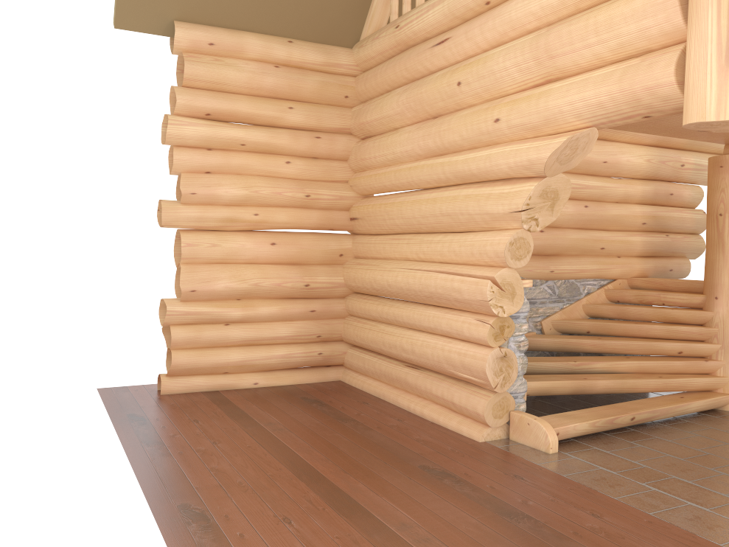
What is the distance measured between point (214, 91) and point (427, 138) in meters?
2.74

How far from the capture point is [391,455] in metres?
5.64

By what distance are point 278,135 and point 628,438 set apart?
17.1ft

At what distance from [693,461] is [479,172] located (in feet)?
10.4

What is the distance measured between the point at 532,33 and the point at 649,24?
126cm

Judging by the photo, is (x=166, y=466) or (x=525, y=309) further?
(x=525, y=309)

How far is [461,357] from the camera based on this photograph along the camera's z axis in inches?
248

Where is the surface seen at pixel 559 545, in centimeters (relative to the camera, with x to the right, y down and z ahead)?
(119, 166, 396)

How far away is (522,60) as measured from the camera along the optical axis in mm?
5585

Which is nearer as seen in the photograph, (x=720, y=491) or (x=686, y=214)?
(x=720, y=491)

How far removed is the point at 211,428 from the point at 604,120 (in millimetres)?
4486

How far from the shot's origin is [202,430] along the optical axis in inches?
249

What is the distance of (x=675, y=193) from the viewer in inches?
347

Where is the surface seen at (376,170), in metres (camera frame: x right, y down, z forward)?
(0.15, -1.27, 8.11)

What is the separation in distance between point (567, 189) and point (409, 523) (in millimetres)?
3200

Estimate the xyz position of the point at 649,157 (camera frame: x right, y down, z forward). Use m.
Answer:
(3.70, -1.50, 8.47)

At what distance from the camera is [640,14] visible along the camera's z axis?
449 cm

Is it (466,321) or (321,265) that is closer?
(466,321)

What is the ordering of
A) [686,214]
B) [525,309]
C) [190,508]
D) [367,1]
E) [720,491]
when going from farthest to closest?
1. [686,214]
2. [367,1]
3. [525,309]
4. [720,491]
5. [190,508]

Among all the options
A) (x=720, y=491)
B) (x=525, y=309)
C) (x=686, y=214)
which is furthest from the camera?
(x=686, y=214)

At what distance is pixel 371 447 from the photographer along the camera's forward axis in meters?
5.87

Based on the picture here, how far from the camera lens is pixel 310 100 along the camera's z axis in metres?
8.40

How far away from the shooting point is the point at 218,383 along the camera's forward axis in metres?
8.02
